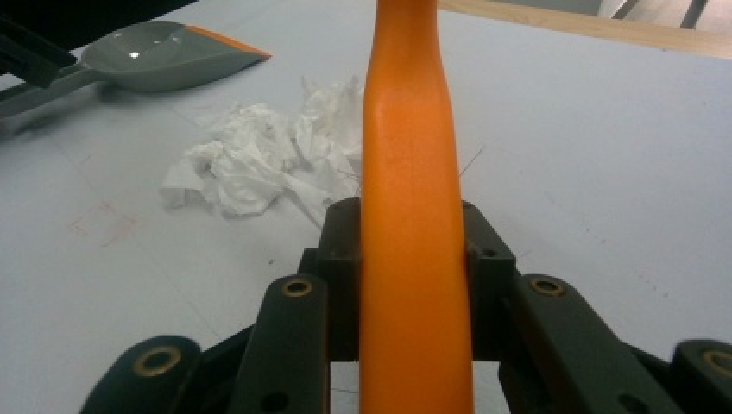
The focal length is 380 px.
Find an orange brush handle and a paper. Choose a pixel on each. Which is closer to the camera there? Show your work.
Orange brush handle: at (415, 309), depth ~ 7.3 cm
Paper: at (273, 156), depth ~ 26.8 cm
Comparison: 7.3 < 26.8
Answer: orange brush handle
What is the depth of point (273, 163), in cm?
26.6
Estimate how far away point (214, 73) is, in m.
0.369
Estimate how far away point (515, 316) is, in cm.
6.9
